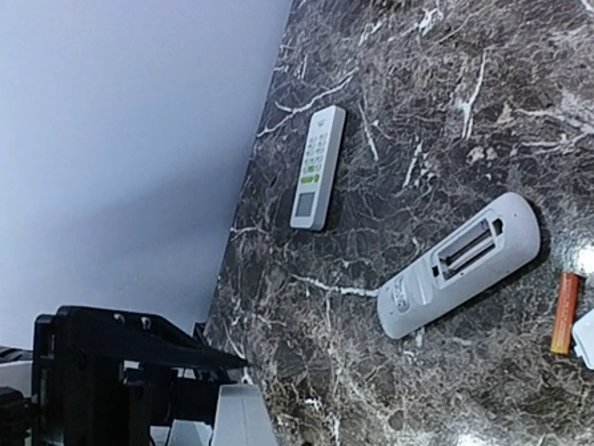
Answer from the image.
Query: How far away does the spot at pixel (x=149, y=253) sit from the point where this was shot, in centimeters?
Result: 74.4 centimeters
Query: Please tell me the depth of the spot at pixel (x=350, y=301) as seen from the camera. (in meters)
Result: 0.406 meters
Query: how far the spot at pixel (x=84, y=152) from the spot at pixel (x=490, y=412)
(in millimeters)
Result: 675 millimeters
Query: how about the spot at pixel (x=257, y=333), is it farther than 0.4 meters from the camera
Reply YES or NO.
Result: YES
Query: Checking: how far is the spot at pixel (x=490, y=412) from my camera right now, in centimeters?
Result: 24.4 centimeters
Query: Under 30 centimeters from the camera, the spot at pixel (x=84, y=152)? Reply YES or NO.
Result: NO
